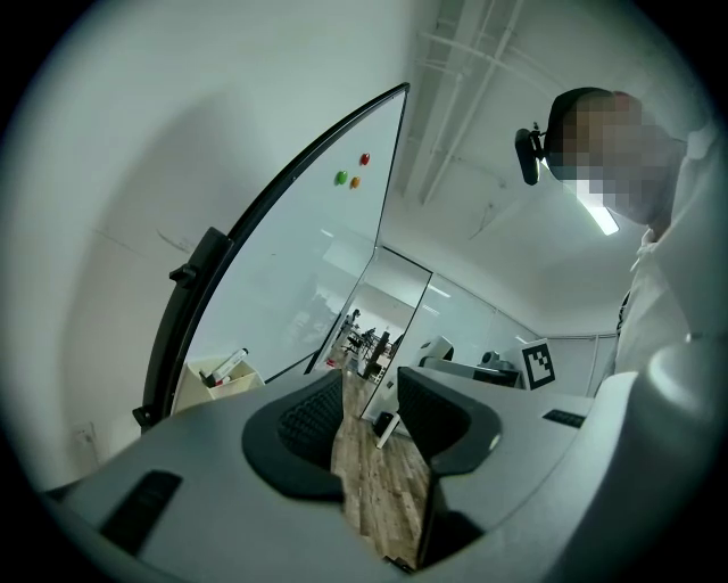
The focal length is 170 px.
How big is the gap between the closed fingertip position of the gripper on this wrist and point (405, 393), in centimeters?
2.8

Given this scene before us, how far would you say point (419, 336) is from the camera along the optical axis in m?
2.14

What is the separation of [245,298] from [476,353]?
2.68m

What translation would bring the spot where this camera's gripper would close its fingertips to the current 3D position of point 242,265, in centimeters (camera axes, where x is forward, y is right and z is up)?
(9.0, -17.0, 7.9)

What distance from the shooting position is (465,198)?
215.2cm

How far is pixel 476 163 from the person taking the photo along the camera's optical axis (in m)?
1.68

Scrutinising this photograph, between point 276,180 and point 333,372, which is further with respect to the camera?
point 276,180

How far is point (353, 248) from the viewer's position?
28.10 inches

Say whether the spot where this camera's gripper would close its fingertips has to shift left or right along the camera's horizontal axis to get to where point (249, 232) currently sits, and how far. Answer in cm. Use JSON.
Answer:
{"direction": "left", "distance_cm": 15.0}

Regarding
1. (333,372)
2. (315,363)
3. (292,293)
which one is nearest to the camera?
(333,372)

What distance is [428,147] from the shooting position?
1.67 metres

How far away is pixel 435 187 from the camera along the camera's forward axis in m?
2.24

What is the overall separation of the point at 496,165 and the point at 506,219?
2.637 feet

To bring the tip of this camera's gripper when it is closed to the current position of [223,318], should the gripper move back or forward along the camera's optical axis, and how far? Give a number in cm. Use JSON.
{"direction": "forward", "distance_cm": 9.0}

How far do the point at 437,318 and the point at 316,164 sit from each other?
2285 mm

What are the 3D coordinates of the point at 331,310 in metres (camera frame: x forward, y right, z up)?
(0.932, -0.186, -0.138)

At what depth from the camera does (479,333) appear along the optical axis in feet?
6.93

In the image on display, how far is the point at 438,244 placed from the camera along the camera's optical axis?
2.46m

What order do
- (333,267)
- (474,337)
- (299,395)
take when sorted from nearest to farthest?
(299,395) < (333,267) < (474,337)

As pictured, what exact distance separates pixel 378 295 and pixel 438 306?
1.24 meters

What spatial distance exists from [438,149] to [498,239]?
1620 millimetres

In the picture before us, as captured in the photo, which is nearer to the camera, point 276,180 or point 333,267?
point 276,180

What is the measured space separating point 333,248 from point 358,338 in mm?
3044

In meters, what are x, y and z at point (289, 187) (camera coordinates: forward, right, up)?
(0.207, -0.104, 0.135)

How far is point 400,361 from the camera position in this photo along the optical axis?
82.47 inches

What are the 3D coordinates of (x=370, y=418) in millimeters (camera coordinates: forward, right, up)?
(1901, 64, -1726)
